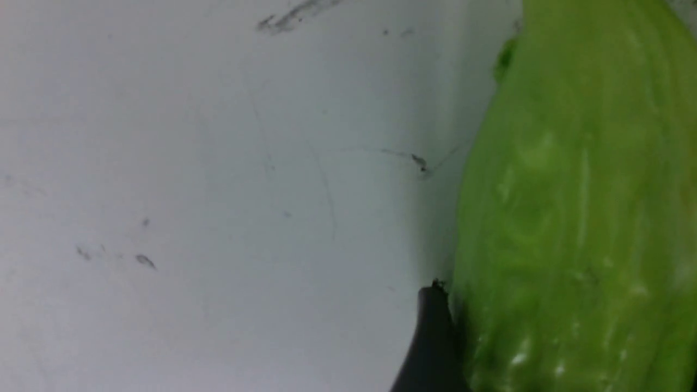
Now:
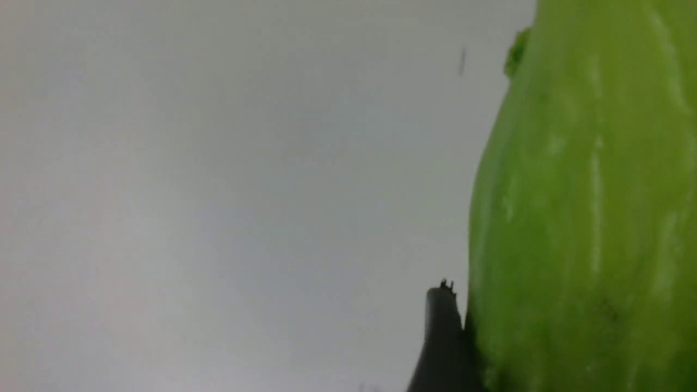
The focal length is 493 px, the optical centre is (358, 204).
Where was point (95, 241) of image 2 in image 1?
out of view
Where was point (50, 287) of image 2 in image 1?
out of view
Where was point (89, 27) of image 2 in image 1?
out of view
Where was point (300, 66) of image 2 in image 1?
out of view
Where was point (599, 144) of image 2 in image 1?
moved
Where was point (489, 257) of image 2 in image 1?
on the gripper
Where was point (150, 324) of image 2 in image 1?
out of view
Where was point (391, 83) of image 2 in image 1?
out of view
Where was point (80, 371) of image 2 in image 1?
out of view
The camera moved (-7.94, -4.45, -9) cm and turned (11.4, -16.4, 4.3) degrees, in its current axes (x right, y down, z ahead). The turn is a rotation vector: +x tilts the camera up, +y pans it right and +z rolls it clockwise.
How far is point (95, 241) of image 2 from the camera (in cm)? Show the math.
Same point in image 1: out of view, so can't triangulate
Depth ≈ 23.6 cm
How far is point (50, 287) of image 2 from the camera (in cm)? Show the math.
Same point in image 1: out of view, so can't triangulate
Depth ≈ 24.1 cm
